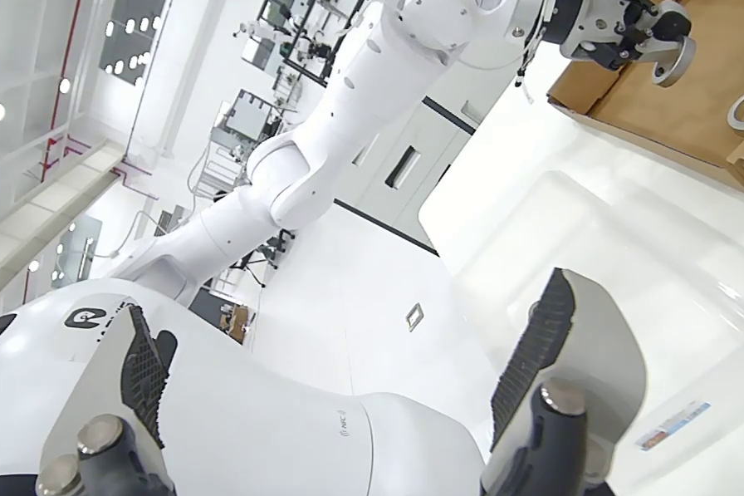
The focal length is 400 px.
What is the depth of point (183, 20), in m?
4.525
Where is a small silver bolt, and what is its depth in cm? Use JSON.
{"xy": [101, 431], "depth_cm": 7.7}
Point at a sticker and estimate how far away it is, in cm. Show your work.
Pixel: (681, 419)
Edge pixels: (640, 447), (705, 402)
Apparent size = √((705 − 640)² + (447 − 402)²) = 79 px
Real size ≈ 6.8 cm
Distance = focal length × real size ÷ apparent size = 400 × 6.8 ÷ 79 = 34.4 cm
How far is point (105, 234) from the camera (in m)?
5.426
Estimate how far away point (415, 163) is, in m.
1.039
